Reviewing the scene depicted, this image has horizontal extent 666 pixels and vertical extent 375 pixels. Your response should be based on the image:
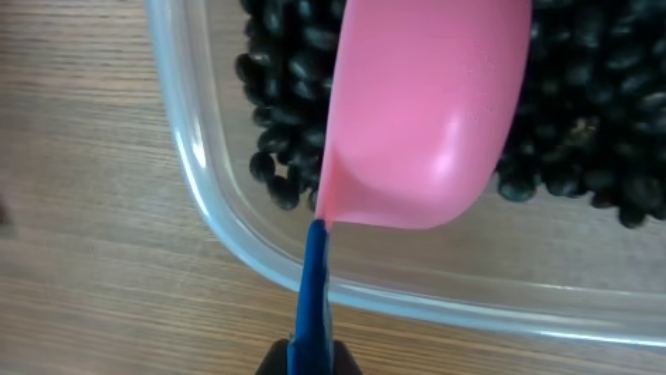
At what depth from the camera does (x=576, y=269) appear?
0.651 feet

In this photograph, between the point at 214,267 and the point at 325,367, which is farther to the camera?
the point at 214,267

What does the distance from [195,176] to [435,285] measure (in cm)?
14.3

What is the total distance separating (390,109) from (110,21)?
0.132 meters

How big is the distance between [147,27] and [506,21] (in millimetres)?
133

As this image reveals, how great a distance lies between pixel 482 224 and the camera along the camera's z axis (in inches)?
7.62

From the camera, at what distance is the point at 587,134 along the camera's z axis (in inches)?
5.21

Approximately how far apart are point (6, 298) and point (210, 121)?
0.283 m

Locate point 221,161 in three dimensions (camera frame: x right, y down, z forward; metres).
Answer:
(-0.028, -0.006, 0.114)

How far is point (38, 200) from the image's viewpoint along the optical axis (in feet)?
0.769

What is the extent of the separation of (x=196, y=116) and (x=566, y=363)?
0.221 meters

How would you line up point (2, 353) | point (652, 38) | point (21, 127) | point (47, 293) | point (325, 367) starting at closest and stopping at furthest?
point (325, 367) < point (652, 38) < point (21, 127) < point (47, 293) < point (2, 353)

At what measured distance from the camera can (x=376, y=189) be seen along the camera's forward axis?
0.327 ft

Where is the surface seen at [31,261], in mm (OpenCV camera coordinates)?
(-183, 45, 266)

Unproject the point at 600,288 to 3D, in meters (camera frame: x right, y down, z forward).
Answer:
(0.116, 0.044, 0.201)

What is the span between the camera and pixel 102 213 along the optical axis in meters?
0.231

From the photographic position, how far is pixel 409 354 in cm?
24.9

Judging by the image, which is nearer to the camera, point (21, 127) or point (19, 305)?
point (21, 127)

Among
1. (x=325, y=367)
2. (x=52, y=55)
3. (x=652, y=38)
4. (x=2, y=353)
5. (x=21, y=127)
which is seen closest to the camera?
(x=325, y=367)

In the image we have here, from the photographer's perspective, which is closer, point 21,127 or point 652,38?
point 652,38

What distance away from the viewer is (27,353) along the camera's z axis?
333mm

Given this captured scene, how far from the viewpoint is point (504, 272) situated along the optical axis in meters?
0.206
